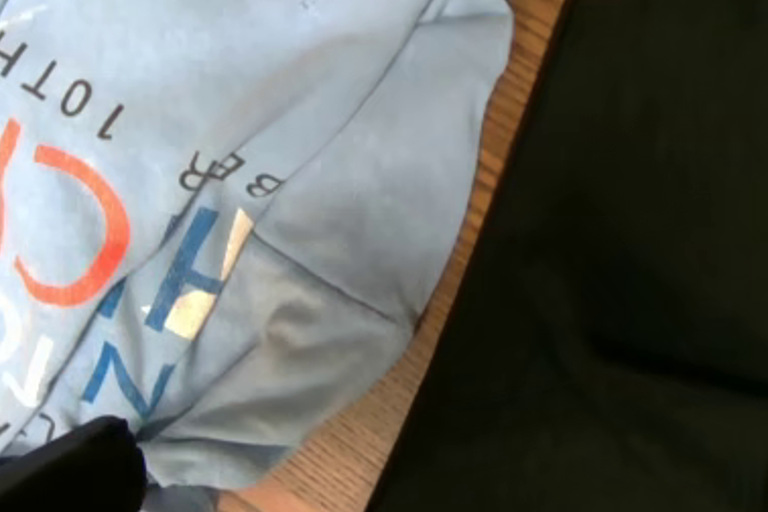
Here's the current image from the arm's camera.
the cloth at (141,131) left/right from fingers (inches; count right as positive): -4.2
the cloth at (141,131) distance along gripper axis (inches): 5.8
